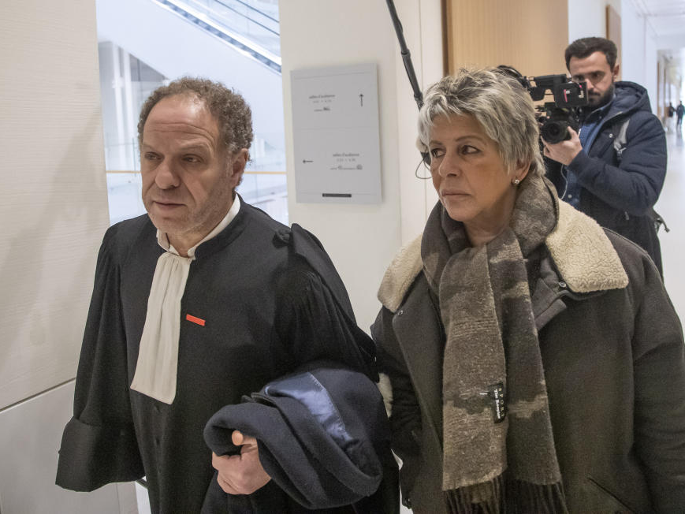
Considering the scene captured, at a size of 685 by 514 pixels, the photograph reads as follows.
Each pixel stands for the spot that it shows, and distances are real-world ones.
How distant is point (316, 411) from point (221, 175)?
0.56 meters

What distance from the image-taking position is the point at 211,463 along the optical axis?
1.51 m

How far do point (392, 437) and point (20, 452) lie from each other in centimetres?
109

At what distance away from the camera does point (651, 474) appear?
1380mm

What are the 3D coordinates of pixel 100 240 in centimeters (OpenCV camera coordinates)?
(-76, -5, 217)

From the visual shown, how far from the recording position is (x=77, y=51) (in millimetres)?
2073

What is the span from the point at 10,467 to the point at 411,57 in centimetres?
240

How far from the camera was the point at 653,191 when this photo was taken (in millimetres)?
2433

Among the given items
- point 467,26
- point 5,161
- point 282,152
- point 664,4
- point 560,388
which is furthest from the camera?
point 664,4

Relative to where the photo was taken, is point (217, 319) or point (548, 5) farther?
point (548, 5)

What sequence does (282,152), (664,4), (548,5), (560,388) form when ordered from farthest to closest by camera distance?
(664,4)
(282,152)
(548,5)
(560,388)

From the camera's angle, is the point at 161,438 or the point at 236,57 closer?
the point at 161,438

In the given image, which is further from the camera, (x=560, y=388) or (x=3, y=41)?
(x=3, y=41)

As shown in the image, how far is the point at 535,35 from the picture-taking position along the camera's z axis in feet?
17.0

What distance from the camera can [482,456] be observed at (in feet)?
4.23

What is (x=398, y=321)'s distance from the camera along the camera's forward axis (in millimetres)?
1414

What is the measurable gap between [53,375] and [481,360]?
4.39ft

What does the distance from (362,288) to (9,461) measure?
1.88 meters

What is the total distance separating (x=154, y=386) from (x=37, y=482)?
721 millimetres

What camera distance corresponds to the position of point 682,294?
5659 mm

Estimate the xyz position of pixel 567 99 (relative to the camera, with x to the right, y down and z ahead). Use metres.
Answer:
(0.80, -0.56, 2.45)

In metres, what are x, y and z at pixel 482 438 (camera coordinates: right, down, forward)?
(0.26, 0.34, 1.29)

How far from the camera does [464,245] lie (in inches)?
57.0
